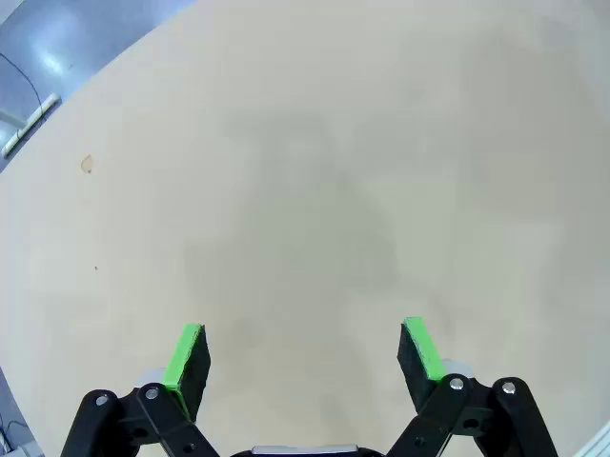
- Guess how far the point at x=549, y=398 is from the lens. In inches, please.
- Approximately 8.6 in.
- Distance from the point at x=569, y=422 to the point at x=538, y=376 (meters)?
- Approximately 0.071 m.
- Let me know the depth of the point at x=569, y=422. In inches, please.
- Approximately 8.3 in.
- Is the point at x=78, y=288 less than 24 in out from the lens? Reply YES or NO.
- YES.
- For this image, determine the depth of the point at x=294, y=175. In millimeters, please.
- Approximately 264 mm.
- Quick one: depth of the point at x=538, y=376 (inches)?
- Approximately 8.7 in.
